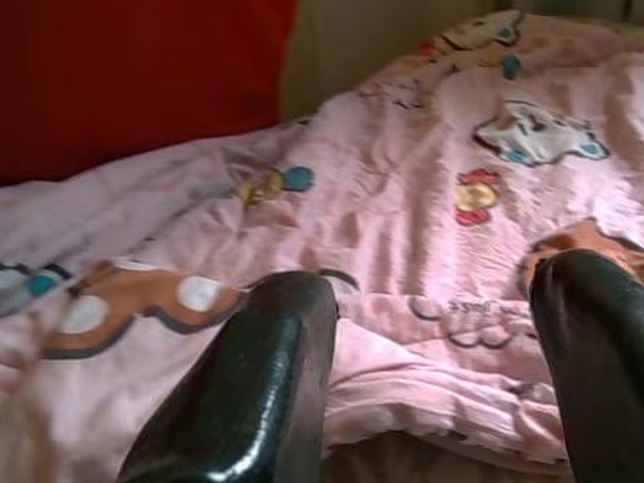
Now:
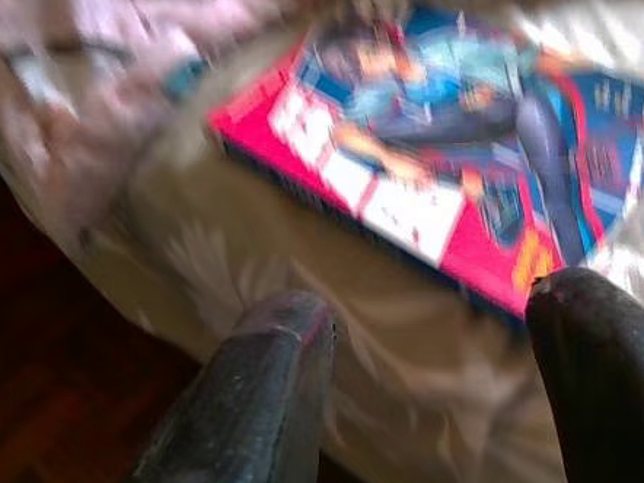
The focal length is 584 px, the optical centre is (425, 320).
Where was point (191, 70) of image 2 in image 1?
out of view
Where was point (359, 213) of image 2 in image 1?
out of view
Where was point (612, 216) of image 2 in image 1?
out of view
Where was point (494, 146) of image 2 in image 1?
out of view
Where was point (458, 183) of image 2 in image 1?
out of view
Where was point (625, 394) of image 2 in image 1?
on the gripper
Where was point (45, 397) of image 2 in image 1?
out of view
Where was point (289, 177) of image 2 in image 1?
out of view
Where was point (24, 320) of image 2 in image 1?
out of view
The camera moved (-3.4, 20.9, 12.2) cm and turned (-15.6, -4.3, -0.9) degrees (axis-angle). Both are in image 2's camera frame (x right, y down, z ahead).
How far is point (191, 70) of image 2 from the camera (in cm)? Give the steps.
In image 1: out of view, so can't triangulate
Depth ≈ 31.5 cm
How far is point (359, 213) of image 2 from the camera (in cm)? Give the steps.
In image 1: out of view, so can't triangulate
Depth ≈ 25.3 cm
